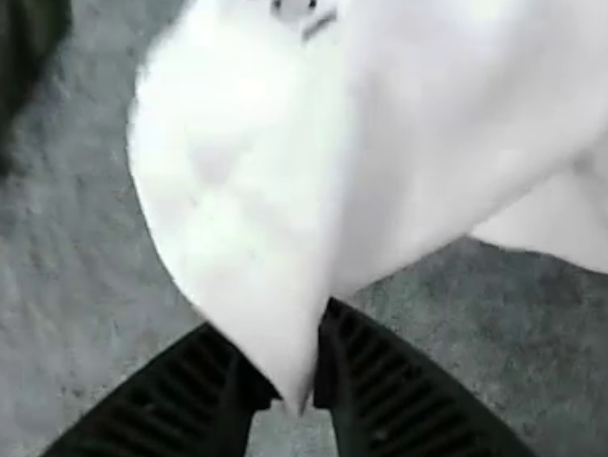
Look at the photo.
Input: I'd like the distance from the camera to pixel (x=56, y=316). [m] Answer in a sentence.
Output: Pixel (x=56, y=316) lies at roughly 0.296 m from the camera.
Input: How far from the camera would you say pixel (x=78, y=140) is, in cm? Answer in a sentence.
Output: The depth of pixel (x=78, y=140) is 28.9 cm.
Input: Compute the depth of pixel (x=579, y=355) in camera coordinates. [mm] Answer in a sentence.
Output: Pixel (x=579, y=355) has a depth from the camera of 282 mm.
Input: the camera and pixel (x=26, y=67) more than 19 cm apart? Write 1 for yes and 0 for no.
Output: 1
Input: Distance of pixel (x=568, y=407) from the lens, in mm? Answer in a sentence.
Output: The depth of pixel (x=568, y=407) is 284 mm.
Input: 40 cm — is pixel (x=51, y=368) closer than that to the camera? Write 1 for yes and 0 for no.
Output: 1
